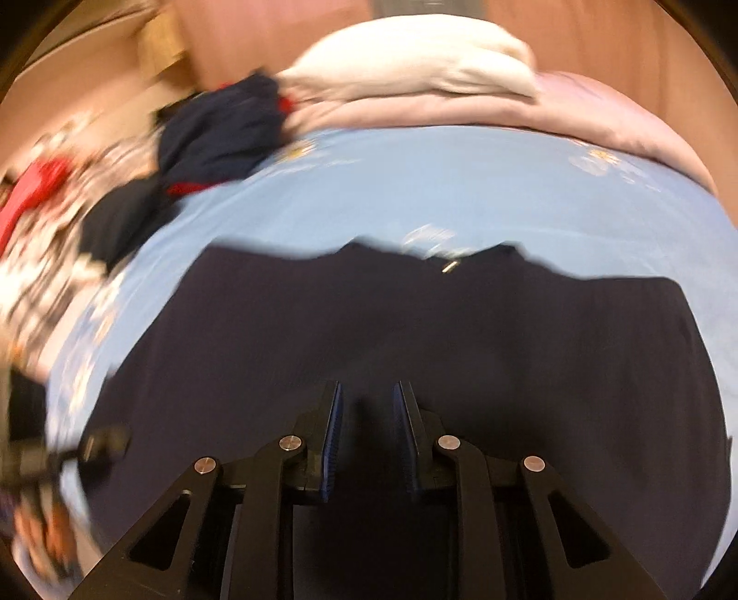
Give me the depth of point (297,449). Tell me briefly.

Somewhere near 77 millimetres.

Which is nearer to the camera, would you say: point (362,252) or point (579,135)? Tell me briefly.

Point (362,252), it seems.

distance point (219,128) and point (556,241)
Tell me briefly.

Around 632 millimetres.

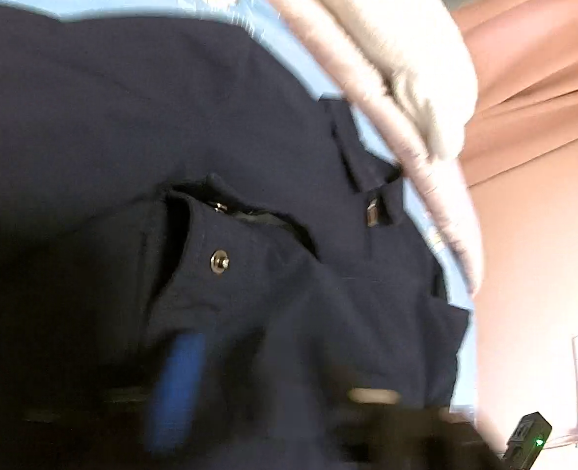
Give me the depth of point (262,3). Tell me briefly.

Somewhere near 324 millimetres.

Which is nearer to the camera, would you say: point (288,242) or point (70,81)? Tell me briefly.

Point (70,81), it seems.

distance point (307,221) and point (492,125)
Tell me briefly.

Around 1397 millimetres.

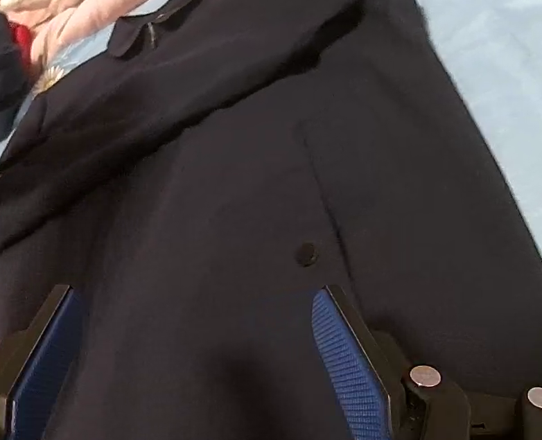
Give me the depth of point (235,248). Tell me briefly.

Somewhere near 188 millimetres.

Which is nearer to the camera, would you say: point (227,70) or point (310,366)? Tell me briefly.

Point (310,366), it seems.

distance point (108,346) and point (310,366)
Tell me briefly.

Around 106 millimetres.

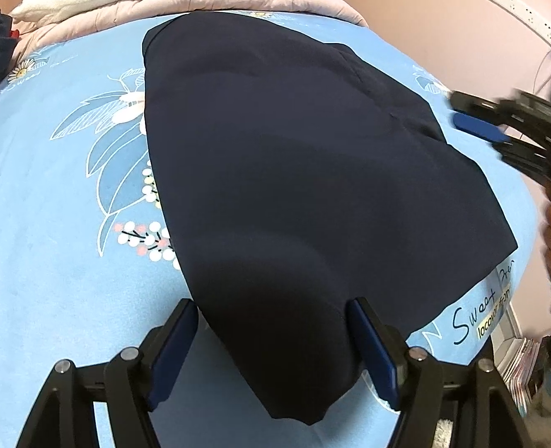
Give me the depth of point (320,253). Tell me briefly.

Somewhere near 117 millimetres.

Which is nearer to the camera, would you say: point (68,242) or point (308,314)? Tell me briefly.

Point (308,314), it seems.

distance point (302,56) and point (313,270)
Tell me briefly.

Around 178 millimetres.

